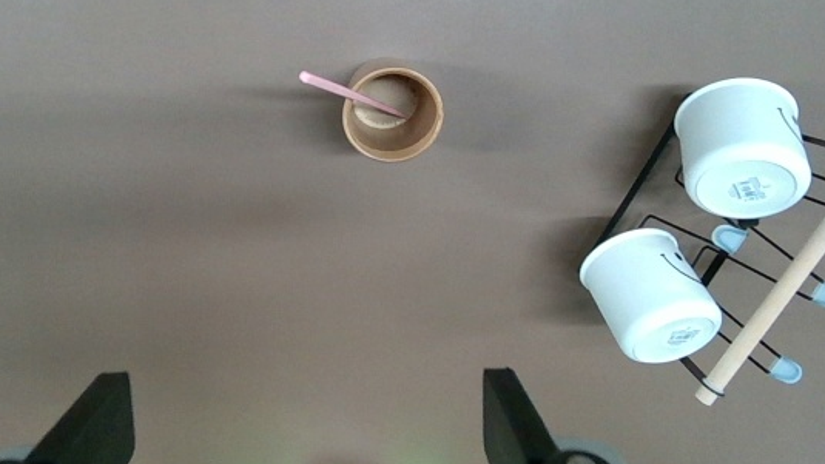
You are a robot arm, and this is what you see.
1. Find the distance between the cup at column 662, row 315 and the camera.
48.7 cm
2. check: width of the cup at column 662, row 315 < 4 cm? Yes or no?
no
